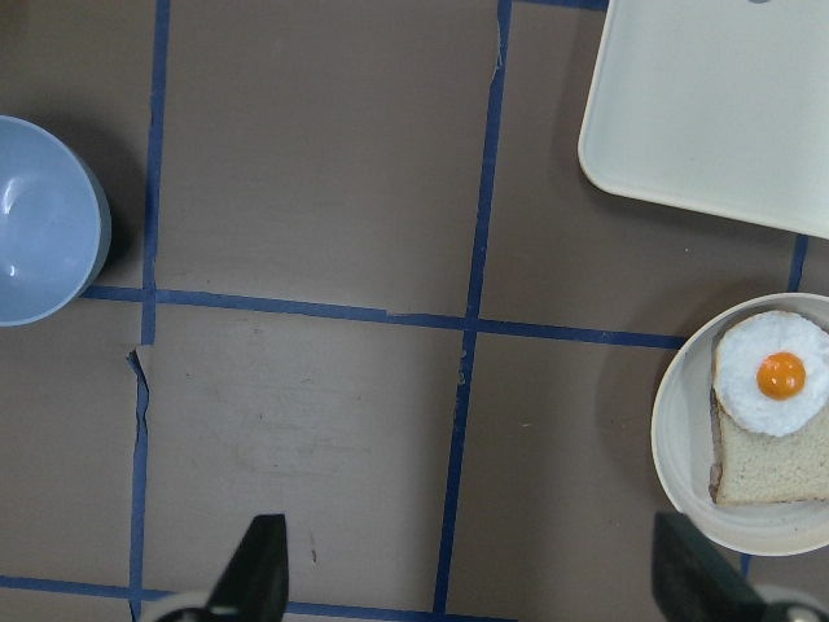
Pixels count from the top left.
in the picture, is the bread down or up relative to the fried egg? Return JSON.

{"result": "down"}

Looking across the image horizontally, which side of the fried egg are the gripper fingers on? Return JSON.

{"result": "left"}

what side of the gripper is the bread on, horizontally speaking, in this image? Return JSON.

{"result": "right"}

